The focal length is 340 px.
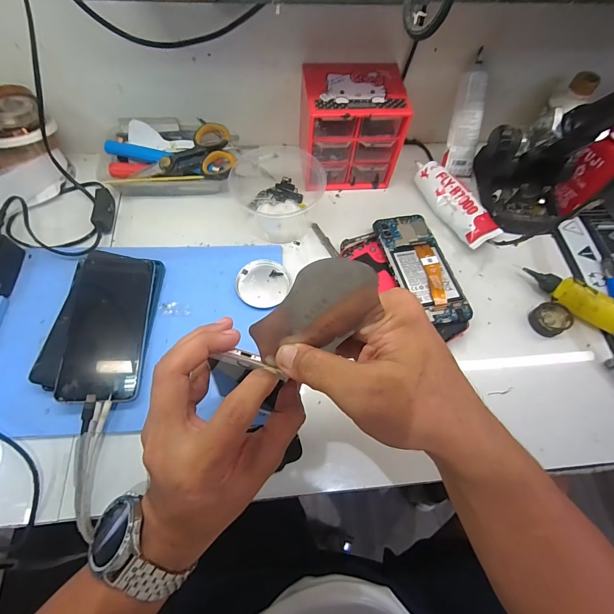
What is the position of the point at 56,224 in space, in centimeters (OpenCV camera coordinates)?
(-32.4, -10.7, 44.6)

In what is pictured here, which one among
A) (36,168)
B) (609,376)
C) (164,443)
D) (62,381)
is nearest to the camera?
(164,443)

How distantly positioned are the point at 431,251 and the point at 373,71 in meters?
0.241

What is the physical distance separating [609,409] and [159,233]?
1.867 feet

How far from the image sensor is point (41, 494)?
1.040 feet

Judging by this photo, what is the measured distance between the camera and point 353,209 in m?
0.492

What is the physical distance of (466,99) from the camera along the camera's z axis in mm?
462

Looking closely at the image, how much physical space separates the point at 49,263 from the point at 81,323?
0.118 metres

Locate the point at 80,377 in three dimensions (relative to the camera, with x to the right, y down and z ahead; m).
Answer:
(-0.222, 0.069, 0.336)

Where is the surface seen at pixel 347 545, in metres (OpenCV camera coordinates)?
(0.107, 0.632, 0.915)

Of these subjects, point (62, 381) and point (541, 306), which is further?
point (541, 306)

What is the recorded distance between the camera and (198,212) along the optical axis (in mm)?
469

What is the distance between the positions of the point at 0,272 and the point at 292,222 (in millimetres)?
342

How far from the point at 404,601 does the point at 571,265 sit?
1.555ft

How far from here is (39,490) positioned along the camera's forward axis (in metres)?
0.317

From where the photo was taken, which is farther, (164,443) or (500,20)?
(500,20)

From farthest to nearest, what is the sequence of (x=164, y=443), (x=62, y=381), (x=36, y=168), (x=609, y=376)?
(x=36, y=168) → (x=609, y=376) → (x=62, y=381) → (x=164, y=443)

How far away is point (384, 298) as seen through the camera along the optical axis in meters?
0.198

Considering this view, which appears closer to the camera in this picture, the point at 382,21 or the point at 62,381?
the point at 62,381

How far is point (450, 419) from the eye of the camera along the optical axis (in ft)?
0.590

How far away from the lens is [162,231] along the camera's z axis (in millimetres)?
448

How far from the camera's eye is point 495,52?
44.7 cm

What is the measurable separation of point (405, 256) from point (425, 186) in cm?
13.3
